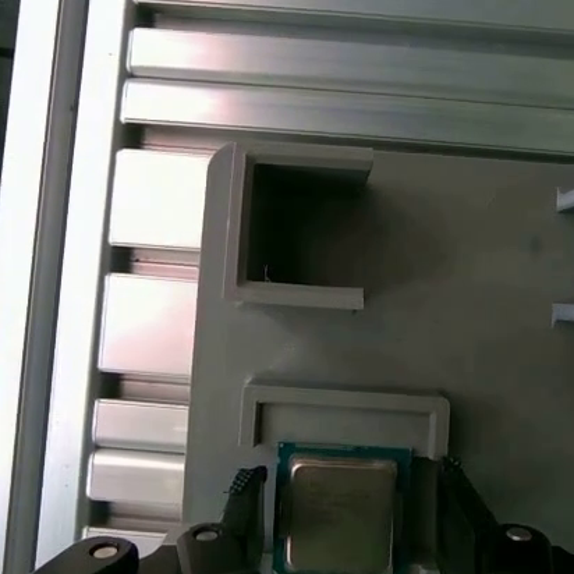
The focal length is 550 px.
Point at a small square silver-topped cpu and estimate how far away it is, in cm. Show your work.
Position in the image: (340, 498)
Opposite edges: (287, 515), (394, 518)
Size in pixels = sqrt((394 - 287)^2 + (518 - 515)^2) = 107 px
Real size: about 3.0 cm
Distance from the camera = focal length * real size / size in pixels = 550 * 3.0 / 107 = 15.4 cm
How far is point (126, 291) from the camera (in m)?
0.174
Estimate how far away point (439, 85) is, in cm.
17.7
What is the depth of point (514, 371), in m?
0.166
